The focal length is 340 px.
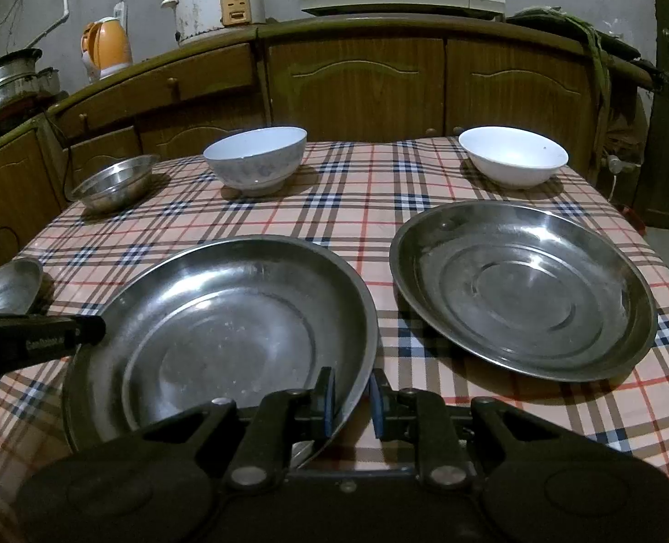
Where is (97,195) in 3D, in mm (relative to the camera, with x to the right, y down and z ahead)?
(-343, -116, 400)

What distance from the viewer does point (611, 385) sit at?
0.154m

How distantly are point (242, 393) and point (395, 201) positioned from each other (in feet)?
0.887

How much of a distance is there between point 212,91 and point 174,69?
120 mm

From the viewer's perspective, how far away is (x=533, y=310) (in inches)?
8.47

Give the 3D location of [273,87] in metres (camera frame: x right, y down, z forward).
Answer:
(-0.135, -0.401, 0.657)

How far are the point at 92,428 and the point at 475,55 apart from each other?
2.551 ft

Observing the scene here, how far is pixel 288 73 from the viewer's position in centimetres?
63.3

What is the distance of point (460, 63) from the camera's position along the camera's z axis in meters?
0.560

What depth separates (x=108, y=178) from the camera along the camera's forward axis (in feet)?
1.619

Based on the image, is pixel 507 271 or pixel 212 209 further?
pixel 212 209

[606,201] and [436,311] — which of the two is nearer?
[436,311]

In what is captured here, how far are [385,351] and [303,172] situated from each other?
1.064 ft

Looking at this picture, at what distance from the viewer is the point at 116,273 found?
1.014 ft

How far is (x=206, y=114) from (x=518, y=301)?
0.768 metres

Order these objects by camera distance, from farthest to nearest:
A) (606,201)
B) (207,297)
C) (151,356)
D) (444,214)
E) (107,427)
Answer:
(606,201)
(444,214)
(207,297)
(151,356)
(107,427)

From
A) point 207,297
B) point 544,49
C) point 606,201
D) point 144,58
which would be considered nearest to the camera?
point 207,297

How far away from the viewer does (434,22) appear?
51.5 centimetres

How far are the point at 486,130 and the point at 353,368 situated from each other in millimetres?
430

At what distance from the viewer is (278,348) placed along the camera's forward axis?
0.635ft

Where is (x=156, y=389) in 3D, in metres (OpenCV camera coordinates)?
(-0.108, 0.069, 0.177)

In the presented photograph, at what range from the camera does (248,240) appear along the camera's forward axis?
0.777 ft

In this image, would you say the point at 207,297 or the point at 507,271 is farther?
the point at 507,271
